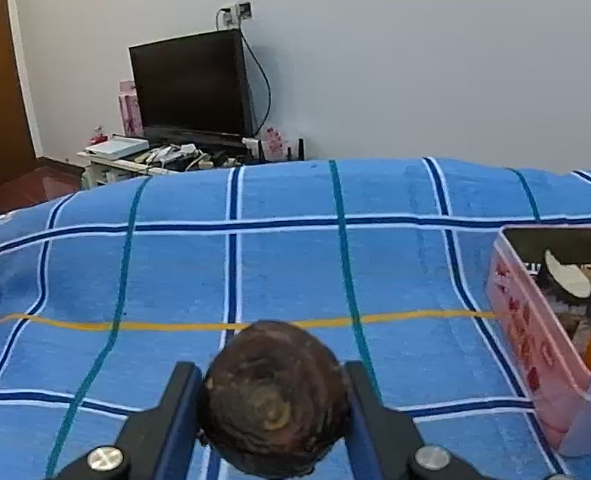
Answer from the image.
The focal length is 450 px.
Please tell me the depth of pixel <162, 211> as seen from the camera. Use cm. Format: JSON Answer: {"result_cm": 32.9}
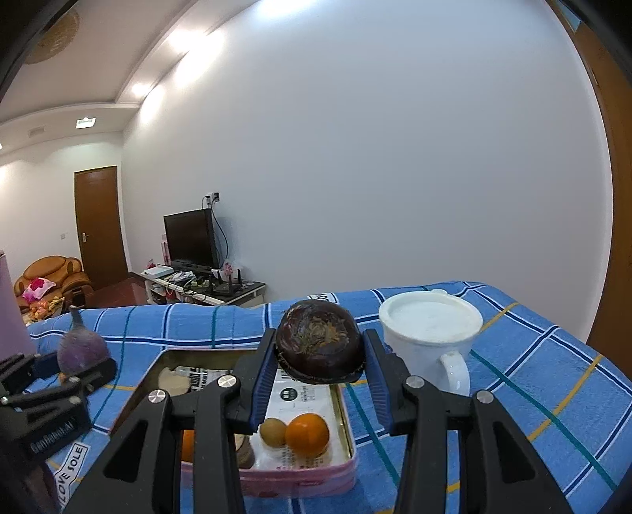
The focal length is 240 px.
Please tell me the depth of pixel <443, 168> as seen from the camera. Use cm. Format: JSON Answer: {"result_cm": 90.2}
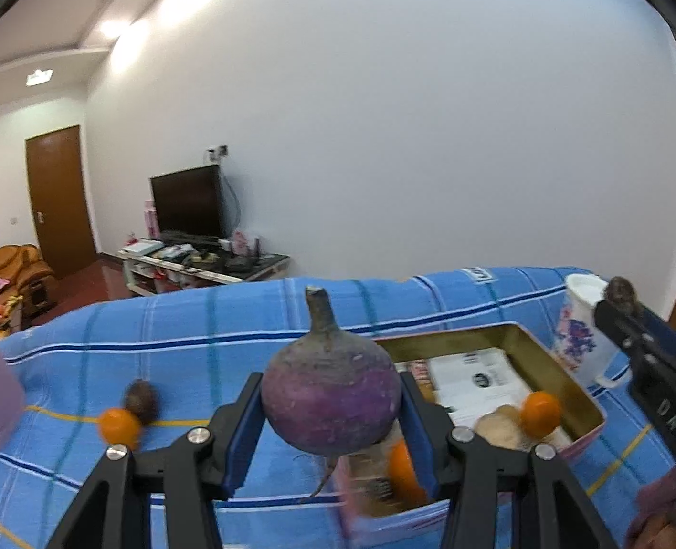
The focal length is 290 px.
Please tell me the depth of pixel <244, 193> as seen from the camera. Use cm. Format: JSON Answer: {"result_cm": 158.8}
